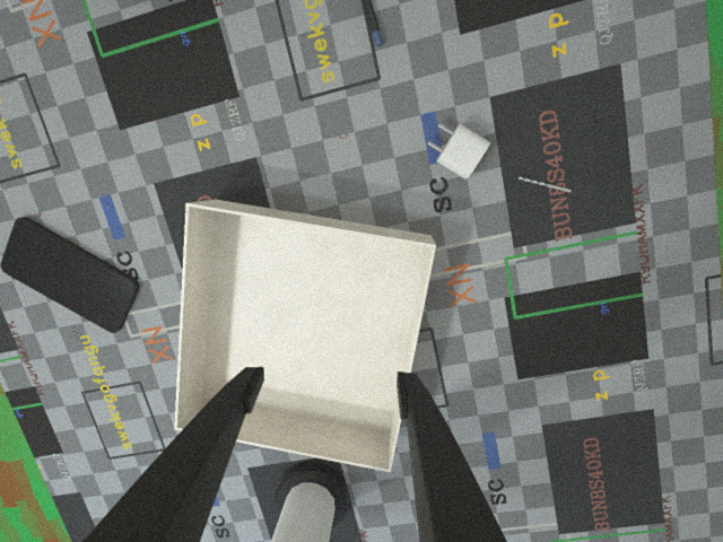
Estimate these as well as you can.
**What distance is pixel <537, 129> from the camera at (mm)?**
Approximately 403 mm.

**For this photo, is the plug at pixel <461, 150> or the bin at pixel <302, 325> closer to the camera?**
The plug is closer to the camera.

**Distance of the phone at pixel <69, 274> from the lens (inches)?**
18.8 in from the camera.

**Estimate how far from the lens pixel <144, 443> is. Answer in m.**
Around 0.530 m.

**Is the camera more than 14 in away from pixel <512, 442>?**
Yep

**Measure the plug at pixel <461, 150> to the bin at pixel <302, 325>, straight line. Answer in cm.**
~25.4 cm

